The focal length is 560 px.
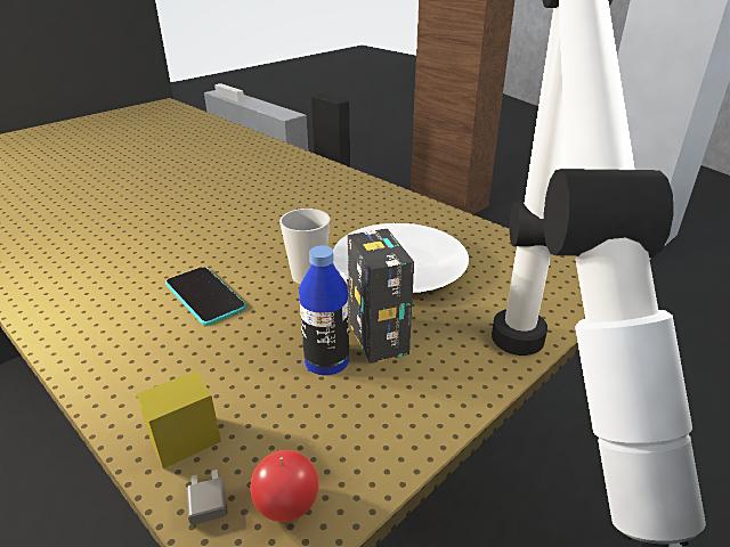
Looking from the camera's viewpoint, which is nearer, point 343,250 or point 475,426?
point 475,426

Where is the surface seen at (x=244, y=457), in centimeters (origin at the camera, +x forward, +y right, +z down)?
(65.4, -14.1, 21.5)

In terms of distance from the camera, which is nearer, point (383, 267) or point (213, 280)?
point (383, 267)

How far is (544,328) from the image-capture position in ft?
2.623

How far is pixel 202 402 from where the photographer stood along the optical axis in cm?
62.9

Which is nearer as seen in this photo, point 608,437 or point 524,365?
point 608,437

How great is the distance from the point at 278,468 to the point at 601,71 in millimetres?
464

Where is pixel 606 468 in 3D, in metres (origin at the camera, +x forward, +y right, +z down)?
(0.370, 0.159, 0.129)

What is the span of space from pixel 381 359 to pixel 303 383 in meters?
0.115

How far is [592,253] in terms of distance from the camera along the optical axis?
1.182 ft

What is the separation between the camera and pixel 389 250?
0.744 meters

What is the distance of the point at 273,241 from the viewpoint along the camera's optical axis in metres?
1.089

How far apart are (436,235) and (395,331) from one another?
0.345 meters

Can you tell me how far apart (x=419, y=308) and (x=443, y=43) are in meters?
1.907

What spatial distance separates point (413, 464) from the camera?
0.645 meters

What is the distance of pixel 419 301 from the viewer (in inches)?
36.10

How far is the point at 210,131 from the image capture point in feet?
5.390
